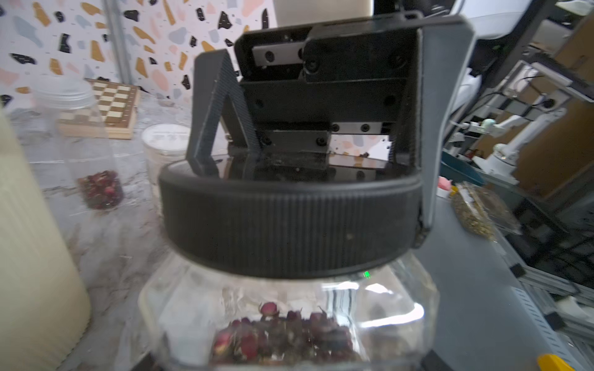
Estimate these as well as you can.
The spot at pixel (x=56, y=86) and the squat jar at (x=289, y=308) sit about 36.1 centimeters from each other.
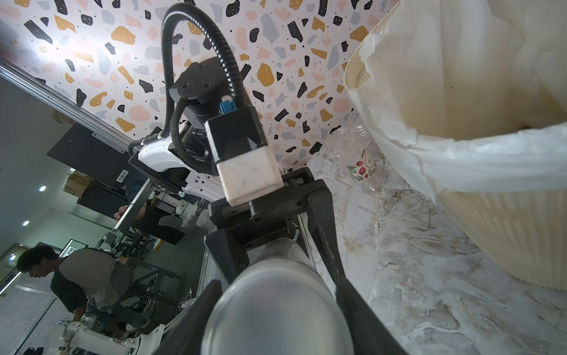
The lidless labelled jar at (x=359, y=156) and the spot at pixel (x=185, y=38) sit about 58.9 centimeters from each other.
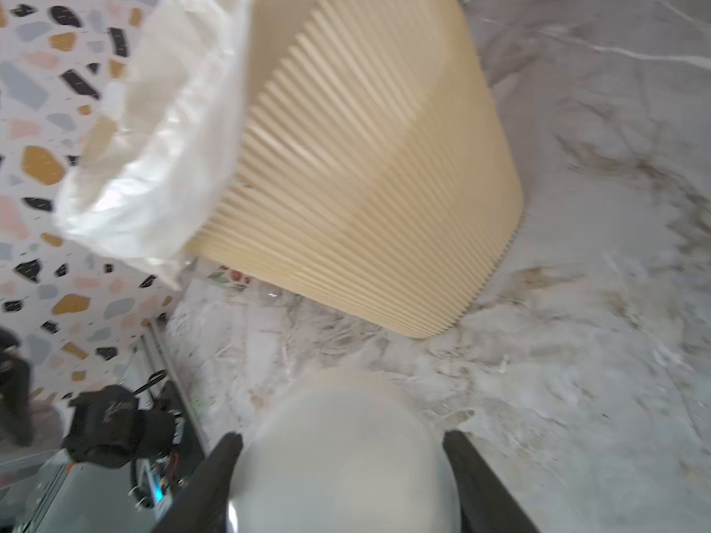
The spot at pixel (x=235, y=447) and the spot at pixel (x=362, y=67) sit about 15.1 centimeters from each other.
